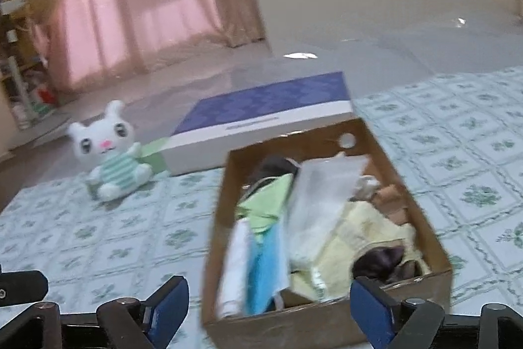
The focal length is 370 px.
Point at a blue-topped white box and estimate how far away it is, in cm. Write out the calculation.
Location: (222, 123)
Edges: (165, 144), (349, 98)
Size in the image = sqrt((349 - 165)**2 + (144 - 98)**2) = 190 px
Real size ~ 35.4 cm
Depth = focal length * real size / size in the image = 370 * 35.4 / 190 = 68.9 cm
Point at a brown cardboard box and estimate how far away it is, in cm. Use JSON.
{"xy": [307, 329], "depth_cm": 29.0}
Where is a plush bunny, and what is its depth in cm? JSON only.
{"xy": [106, 148], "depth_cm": 63.7}
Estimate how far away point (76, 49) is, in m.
1.976
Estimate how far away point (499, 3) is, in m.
1.300
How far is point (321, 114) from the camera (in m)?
0.608
